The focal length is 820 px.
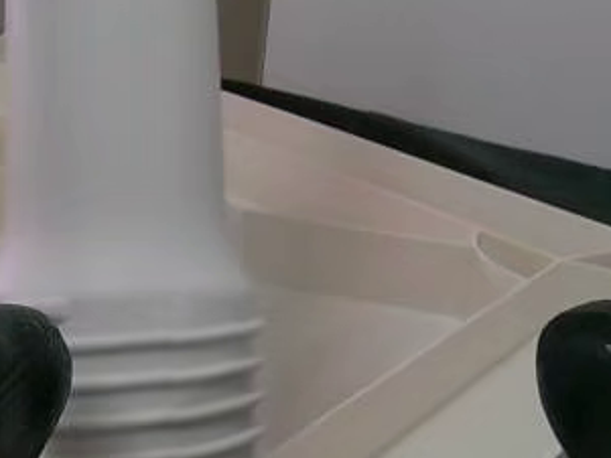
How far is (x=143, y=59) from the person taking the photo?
0.336 ft

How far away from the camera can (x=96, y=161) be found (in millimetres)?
102

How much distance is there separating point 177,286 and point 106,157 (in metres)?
0.019

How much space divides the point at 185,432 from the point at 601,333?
0.160 feet

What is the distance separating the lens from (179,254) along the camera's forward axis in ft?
0.339

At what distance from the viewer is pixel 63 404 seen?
0.094 m

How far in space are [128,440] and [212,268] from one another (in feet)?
0.079

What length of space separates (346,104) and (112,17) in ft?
1.541

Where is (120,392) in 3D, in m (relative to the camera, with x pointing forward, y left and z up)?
(0.095, 0.022, -0.019)

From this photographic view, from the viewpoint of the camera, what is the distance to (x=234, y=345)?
103 millimetres

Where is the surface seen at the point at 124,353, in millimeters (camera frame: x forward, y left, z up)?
(96, 22, -15)

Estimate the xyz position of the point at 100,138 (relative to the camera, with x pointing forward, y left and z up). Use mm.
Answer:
(102, 26, 11)

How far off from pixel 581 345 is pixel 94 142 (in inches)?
2.43

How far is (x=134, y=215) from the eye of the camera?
10.3 centimetres

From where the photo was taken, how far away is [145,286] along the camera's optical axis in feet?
0.327

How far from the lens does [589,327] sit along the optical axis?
0.091 metres

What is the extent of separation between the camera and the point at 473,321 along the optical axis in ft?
0.703
